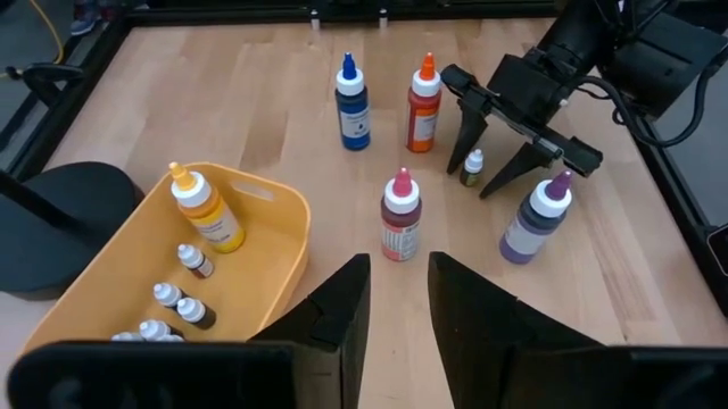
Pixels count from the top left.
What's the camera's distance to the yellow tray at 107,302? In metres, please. Approximately 0.30 m.
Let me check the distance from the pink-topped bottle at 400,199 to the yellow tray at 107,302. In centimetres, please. Around 25 cm.
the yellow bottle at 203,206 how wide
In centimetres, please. About 3 cm, judging by the image.
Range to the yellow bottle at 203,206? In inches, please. Close to 12 in.
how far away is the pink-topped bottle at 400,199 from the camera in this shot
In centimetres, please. About 29 cm.
